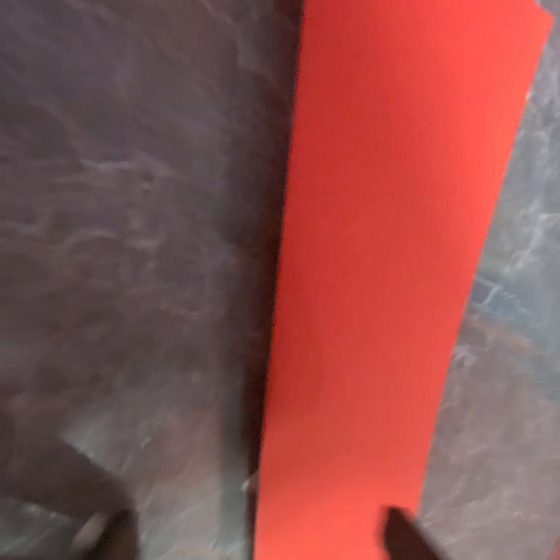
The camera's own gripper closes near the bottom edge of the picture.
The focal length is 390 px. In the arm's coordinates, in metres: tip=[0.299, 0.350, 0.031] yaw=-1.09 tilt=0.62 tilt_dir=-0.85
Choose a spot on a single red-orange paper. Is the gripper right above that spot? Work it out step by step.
Single red-orange paper: pixel (383, 245)
Spot straight below the gripper: (224, 488)
Offset right in the picture ≈ 0.056 m
Offset up in the picture ≈ 0.059 m
Picture right, in the arm's axes = (cos(yaw), sin(yaw)) = (cos(-1.09), sin(-1.09)) = (0.462, -0.887)
Picture up, in the arm's axes = (-sin(yaw), cos(yaw)) = (0.887, 0.462)
Move = offset right × picture right + offset up × picture up = 0.056 × (0.462, -0.887) + 0.059 × (0.887, 0.462) = (0.078, -0.022) m
Goal = tip + move = (0.299, 0.350) + (0.078, -0.022) = (0.377, 0.328) m
Distance to move = √(0.078² + (-0.022)²) = 0.081 m
Lined up (within 0.02 m)? 0.081 ≥ 0.02, so no
